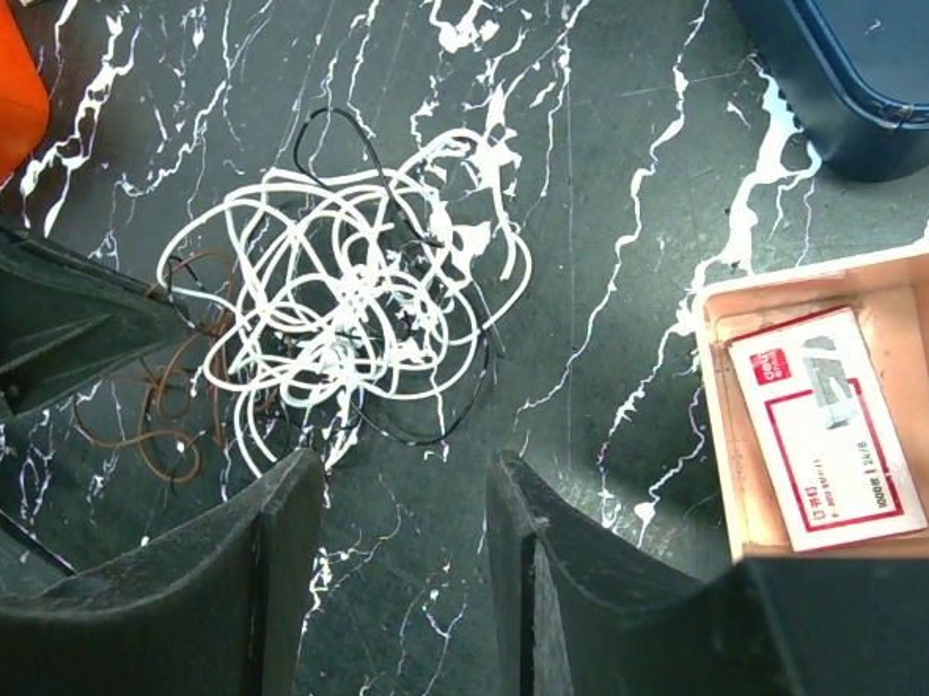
How far left or right of the fingertips is the dark blue tray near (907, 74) (centimetres)? No need to be exact.
Just about 16cm right.
how far do the fingers have to go forward to get to the dark blue tray
Use centimetres. No need to be exact.
About 12cm, forward only.
